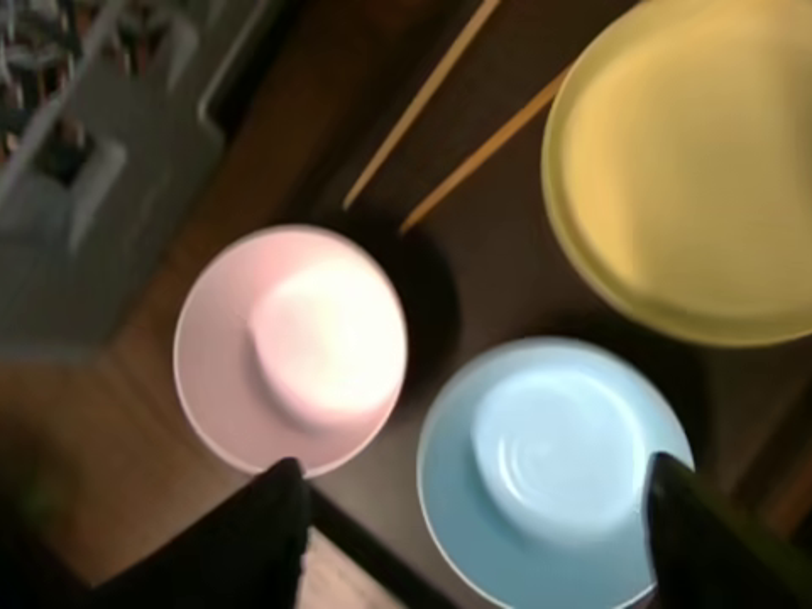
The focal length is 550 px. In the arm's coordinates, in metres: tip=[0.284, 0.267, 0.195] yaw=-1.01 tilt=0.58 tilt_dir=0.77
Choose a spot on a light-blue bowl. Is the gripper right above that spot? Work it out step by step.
Light-blue bowl: pixel (550, 422)
Spot straight below the gripper: (517, 422)
Gap right in the picture ~ 0.017 m
Gap up in the picture ~ 0.000 m
Picture right, in the arm's axes = (cos(yaw), sin(yaw)) = (cos(-1.01), sin(-1.01)) = (0.532, -0.847)
Picture up, in the arm's axes = (-sin(yaw), cos(yaw)) = (0.847, 0.532)
Move = gap right * picture right + gap up * picture up = 0.017 * (0.532, -0.847) + 0.000 * (0.847, 0.532) = (0.009, -0.014) m
Target = tip + move = (0.284, 0.267) + (0.009, -0.014) = (0.293, 0.253) m
Length of the move = sqrt(0.009**2 + (-0.014)**2) = 0.017 m
Lined up (within 0.02 m)? 0.017 < 0.02, so yes
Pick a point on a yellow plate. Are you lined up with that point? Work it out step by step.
Yellow plate: pixel (743, 149)
Spot straight below the gripper: (517, 422)
Gap right in the picture ~ 0.119 m
Gap up in the picture ~ 0.143 m
Picture right, in the arm's axes = (cos(yaw), sin(yaw)) = (cos(-1.01), sin(-1.01)) = (0.532, -0.847)
Picture up, in the arm's axes = (-sin(yaw), cos(yaw)) = (0.847, 0.532)
Move = gap right * picture right + gap up * picture up = 0.119 * (0.532, -0.847) + 0.143 * (0.847, 0.532) = (0.184, -0.025) m
Target = tip + move = (0.284, 0.267) + (0.184, -0.025) = (0.468, 0.242) m
Length of the move = sqrt(0.184**2 + (-0.025)**2) = 0.186 m
Lined up (within 0.02 m)? 0.186 >= 0.02, so no
